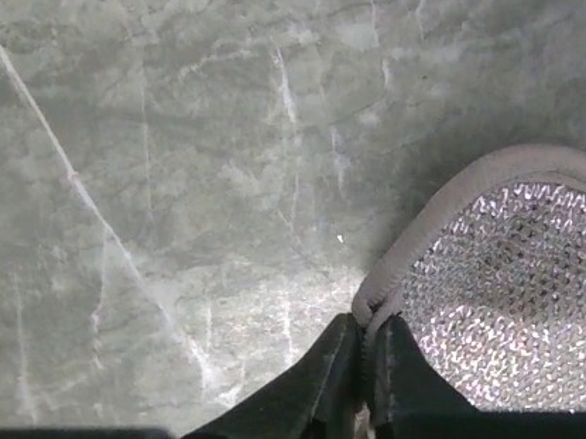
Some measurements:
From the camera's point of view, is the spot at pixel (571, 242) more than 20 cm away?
No
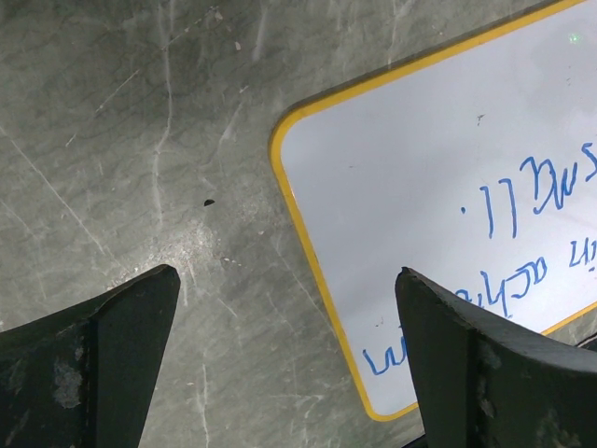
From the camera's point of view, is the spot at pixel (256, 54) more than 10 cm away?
Yes
